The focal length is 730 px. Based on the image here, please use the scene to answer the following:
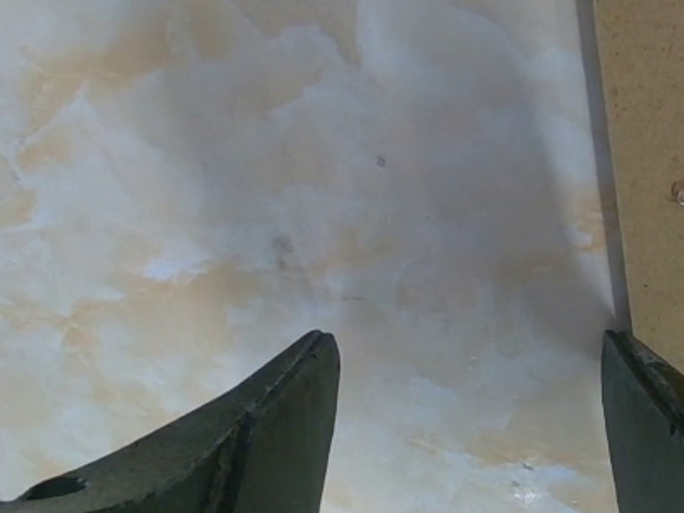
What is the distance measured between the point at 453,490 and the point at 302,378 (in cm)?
7.4

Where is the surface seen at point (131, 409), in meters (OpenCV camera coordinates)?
(-0.051, 0.039, 0.193)

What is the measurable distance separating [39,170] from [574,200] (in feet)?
0.370

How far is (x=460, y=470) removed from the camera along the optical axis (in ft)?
0.560

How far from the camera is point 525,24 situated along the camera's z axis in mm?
120

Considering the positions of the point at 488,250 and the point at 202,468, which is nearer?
the point at 202,468

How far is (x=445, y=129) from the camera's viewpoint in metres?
0.133

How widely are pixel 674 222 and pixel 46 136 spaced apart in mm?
128

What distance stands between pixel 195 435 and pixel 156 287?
0.268 ft

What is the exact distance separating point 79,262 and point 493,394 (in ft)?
0.321

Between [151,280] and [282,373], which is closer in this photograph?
[282,373]

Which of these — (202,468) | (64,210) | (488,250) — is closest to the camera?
(202,468)

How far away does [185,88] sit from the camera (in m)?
0.147

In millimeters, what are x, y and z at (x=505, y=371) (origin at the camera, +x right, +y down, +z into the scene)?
(36, 25, 154)

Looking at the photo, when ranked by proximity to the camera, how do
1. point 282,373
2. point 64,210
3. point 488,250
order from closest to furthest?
point 282,373
point 488,250
point 64,210

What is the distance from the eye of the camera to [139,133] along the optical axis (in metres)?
0.155

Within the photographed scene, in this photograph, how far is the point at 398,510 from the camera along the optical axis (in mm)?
183

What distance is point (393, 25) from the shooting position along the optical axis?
12.8cm

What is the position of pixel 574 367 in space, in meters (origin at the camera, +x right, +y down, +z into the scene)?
(0.049, 0.024, 0.148)

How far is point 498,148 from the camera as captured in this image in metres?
0.132

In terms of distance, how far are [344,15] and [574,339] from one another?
0.255 feet

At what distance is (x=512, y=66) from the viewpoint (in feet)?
0.408

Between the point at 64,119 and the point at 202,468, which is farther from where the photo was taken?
the point at 64,119
